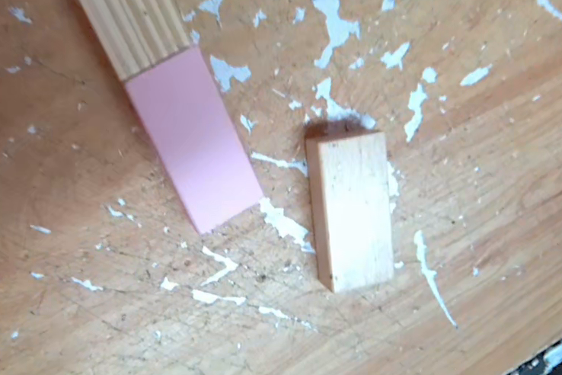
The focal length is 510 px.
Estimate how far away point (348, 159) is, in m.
0.202
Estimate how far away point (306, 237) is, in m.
0.219
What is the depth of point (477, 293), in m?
0.244
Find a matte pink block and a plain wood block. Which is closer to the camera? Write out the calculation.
Matte pink block: pixel (173, 94), depth ≈ 18.2 cm
Plain wood block: pixel (351, 234), depth ≈ 20.8 cm
Compare the depths: 18.2 < 20.8
Closer: matte pink block
